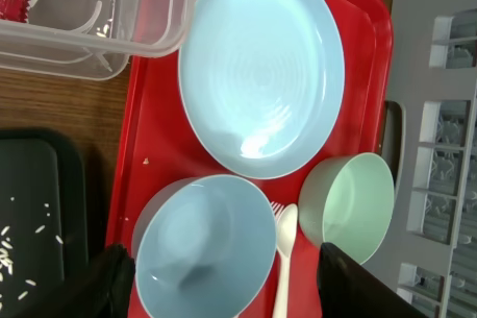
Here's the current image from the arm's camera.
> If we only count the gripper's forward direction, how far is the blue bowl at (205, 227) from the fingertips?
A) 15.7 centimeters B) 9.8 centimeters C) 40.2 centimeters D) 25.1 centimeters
A
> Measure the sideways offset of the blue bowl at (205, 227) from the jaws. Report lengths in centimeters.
left: 1.7 centimeters
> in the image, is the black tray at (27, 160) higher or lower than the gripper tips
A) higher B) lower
A
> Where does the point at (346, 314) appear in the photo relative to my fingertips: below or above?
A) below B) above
A
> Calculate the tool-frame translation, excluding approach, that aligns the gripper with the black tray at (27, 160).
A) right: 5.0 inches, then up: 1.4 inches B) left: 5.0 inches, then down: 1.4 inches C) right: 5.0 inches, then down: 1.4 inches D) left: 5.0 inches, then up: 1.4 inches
B
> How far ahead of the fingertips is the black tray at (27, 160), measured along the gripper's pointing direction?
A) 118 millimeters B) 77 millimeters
A
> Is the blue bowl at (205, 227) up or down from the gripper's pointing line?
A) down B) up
A
